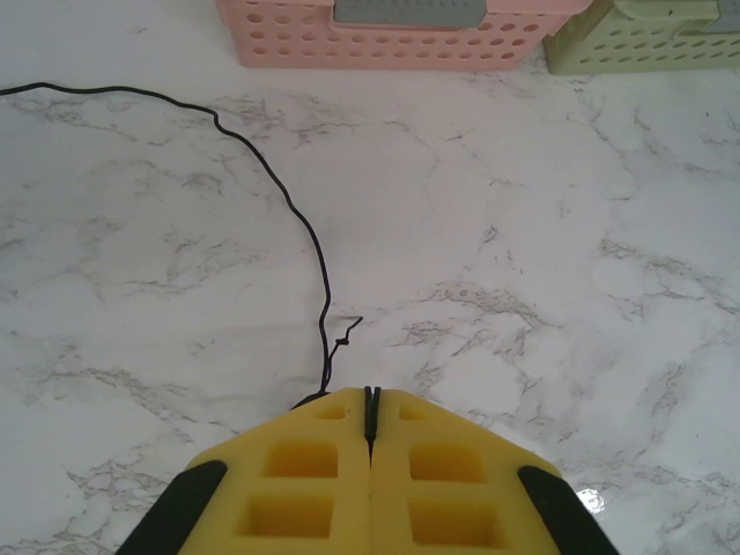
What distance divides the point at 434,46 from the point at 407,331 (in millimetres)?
180

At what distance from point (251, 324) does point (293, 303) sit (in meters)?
0.028

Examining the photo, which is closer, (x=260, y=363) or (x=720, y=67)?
(x=260, y=363)

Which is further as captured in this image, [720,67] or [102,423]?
[720,67]

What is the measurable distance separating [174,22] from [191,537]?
33.0 cm

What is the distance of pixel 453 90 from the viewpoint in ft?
1.032

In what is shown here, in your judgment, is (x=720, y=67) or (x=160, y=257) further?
(x=720, y=67)

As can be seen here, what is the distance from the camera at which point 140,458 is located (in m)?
0.254

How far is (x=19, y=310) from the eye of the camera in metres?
0.256

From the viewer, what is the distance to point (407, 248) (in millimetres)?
294

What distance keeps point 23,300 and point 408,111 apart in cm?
26.4

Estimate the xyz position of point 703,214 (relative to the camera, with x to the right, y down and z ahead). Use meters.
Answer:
(0.247, -0.046, 0.329)

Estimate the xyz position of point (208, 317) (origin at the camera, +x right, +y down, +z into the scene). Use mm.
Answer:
(-96, 24, 270)

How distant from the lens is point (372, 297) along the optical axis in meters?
0.286

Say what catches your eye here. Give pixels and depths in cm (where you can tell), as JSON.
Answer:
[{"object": "marble table", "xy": [555, 231], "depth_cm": 31.0}, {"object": "black cable", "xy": [306, 224]}, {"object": "grey label plate", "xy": [405, 13]}]

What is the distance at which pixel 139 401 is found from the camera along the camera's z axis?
0.848 ft

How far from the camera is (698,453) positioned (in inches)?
11.87

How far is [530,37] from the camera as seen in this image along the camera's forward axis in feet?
0.920
